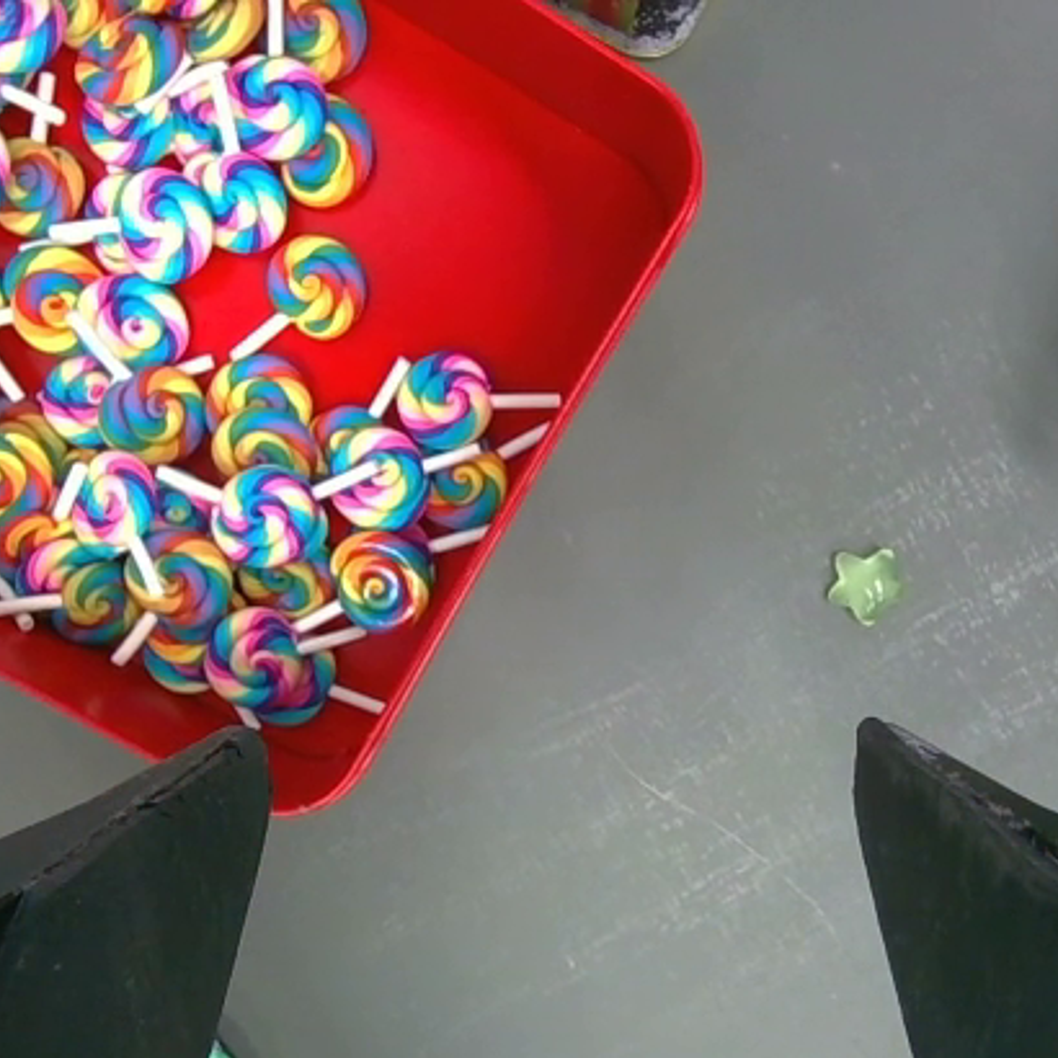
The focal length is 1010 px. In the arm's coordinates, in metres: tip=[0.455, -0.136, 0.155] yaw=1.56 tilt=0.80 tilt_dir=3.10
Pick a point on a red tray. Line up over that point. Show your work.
Red tray: at (563, 156)
Going straight down, the gripper lands at: (546, 655)
Error right in the image ≈ 0.006 m
Error up in the image ≈ 0.133 m
Image right, in the arm's axes = (cos(yaw), sin(yaw)) = (cos(1.56), sin(1.56)) = (0.011, 1.000)
Image up, in the arm's axes = (-sin(yaw), cos(yaw)) = (-1.000, 0.011)
Move = error right × image right + error up × image up = 0.006 × (0.011, 1.000) + 0.133 × (-1.000, 0.011) = (-0.133, 0.007) m
Target = tip + move = (0.455, -0.136) + (-0.133, 0.007) = (0.322, -0.129) m
Distance to move = √((-0.133)² + 0.007²) = 0.133 m
Lined up before the move (within 0.02 m)? 0.133 ≥ 0.02, so no
